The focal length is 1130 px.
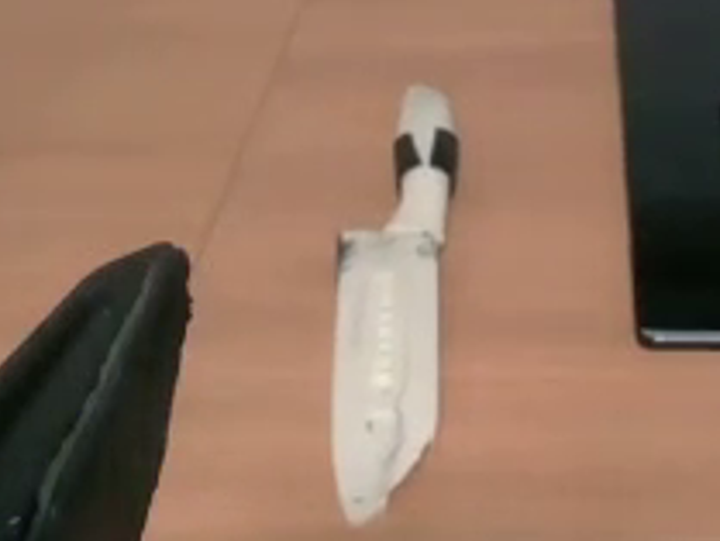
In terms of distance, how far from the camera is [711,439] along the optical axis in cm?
38.3

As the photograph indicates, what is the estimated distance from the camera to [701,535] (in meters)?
0.36

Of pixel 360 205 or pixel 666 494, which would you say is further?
pixel 360 205

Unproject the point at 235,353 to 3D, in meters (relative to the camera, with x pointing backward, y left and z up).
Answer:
(-0.444, 0.046, -0.032)

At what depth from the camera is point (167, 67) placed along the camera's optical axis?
62.0cm

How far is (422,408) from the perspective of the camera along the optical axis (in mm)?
403

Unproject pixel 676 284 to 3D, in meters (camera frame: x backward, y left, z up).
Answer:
(-0.437, -0.126, -0.005)

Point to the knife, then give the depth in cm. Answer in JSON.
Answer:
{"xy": [387, 332], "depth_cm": 42.5}

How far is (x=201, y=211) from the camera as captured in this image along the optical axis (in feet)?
1.69

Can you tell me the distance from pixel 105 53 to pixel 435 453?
340 millimetres

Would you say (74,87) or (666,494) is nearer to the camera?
(666,494)

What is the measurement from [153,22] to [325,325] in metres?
0.28

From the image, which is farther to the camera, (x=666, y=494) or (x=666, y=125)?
(x=666, y=125)

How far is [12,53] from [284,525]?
0.36 meters

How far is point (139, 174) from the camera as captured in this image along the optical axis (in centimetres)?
54.5

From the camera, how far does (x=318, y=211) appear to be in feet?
1.66

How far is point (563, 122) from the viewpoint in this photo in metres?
0.54

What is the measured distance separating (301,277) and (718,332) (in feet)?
0.56
